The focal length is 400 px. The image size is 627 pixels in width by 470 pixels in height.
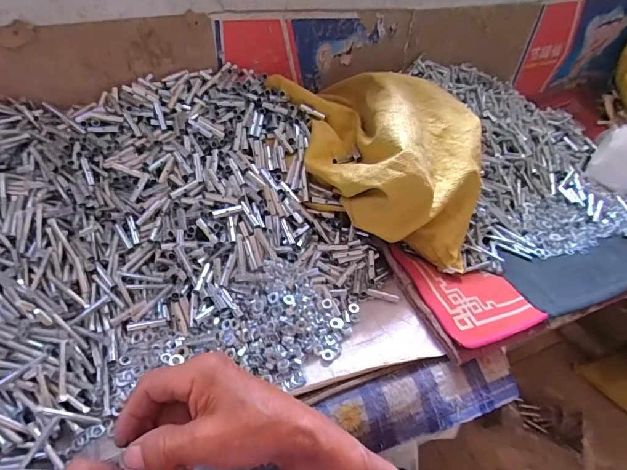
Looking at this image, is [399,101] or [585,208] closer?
[399,101]

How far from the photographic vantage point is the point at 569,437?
0.84 metres

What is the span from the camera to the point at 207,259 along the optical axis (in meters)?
0.49

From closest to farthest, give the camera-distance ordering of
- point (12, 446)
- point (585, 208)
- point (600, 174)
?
point (12, 446)
point (585, 208)
point (600, 174)

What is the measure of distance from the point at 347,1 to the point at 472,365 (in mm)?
603

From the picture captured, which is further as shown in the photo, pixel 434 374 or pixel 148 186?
pixel 148 186

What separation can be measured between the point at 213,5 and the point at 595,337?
1.17 m

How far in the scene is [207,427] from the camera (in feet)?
0.85

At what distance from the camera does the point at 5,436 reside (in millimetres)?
360

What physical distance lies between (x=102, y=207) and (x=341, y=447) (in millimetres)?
427

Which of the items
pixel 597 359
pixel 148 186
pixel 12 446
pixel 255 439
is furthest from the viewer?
pixel 597 359

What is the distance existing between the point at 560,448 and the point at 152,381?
883 millimetres

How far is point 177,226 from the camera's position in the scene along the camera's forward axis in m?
0.50

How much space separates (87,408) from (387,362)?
0.31 m

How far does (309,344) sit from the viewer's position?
45.7 centimetres

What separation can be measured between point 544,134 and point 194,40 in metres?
0.66

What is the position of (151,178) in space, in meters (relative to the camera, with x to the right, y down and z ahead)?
(-0.219, -0.077, 0.534)

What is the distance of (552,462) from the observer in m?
0.82

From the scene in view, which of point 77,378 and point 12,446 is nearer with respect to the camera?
point 12,446

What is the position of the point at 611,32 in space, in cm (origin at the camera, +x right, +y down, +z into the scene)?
(78.5, -53.3, 104.2)

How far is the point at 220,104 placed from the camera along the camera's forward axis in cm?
60.3

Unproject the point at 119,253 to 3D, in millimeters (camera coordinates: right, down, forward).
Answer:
(-242, 23, 493)

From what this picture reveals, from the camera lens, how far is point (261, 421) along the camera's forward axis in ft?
0.87
